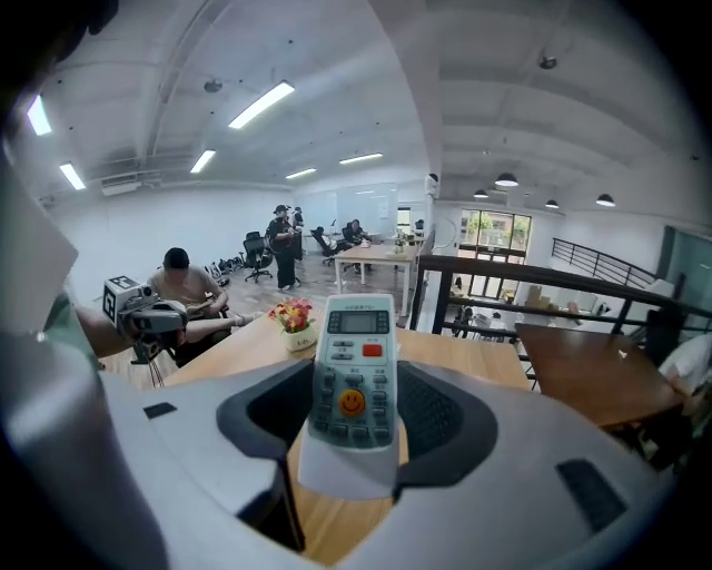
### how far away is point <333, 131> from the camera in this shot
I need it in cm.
339.6 centimeters

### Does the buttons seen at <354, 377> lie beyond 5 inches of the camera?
Nope

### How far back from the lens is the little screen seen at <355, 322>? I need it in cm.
10.7 centimeters

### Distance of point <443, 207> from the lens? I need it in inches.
234.4 inches

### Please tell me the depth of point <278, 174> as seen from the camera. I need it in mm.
4989 millimeters

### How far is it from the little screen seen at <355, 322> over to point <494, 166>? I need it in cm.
691.7 centimeters

